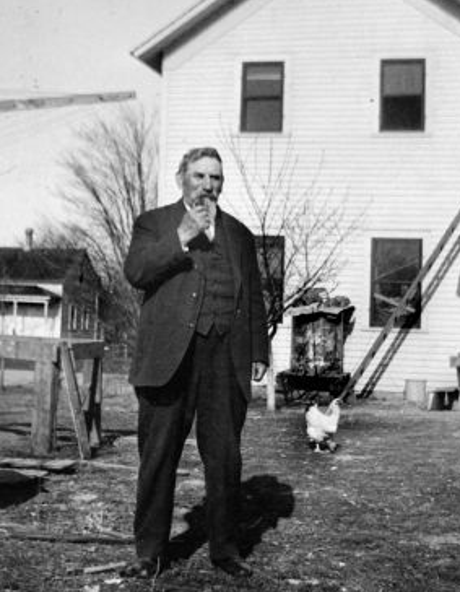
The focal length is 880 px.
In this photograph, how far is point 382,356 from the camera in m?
15.3

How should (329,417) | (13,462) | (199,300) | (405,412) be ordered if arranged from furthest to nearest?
(405,412), (329,417), (13,462), (199,300)

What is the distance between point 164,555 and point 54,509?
1.61 metres

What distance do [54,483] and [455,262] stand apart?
1021cm

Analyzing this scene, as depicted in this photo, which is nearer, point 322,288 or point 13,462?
point 13,462

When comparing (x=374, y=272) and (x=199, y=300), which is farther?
(x=374, y=272)

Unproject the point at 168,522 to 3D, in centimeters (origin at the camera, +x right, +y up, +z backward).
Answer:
(-29, -107, -427)

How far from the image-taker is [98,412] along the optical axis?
8310mm

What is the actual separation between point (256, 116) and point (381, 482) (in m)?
10.6

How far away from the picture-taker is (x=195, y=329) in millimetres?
4231

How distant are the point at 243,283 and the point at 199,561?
139cm

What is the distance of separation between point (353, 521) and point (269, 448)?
3226 millimetres

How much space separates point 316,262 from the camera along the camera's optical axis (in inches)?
618

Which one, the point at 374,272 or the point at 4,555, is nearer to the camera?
the point at 4,555

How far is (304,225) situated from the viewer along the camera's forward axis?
1570 centimetres

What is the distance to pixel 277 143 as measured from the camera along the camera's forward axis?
52.6 ft

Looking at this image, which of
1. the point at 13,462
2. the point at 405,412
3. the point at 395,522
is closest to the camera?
the point at 395,522

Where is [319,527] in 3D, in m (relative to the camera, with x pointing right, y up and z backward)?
(0.53, -1.37, -5.29)

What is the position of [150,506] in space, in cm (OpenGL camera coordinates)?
(-37, -99, -423)

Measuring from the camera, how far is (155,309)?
4264mm

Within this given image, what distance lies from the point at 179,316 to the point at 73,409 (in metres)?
3.68

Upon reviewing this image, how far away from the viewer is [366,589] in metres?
4.07

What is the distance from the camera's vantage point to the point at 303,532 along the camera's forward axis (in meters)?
5.16
